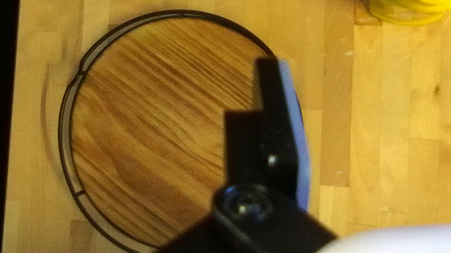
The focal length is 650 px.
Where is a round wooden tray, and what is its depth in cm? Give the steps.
Pixel: (165, 74)
Edges: (103, 234), (196, 11)
Apparent size = sqrt((196 - 103)^2 + (234 - 11)^2) = 242 px
Real size: about 24.1 cm
Distance from the camera = focal length * real size / apparent size = 650 * 24.1 / 242 = 64.7 cm
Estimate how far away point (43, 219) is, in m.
0.686
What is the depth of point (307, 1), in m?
0.665
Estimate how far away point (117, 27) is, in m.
0.663
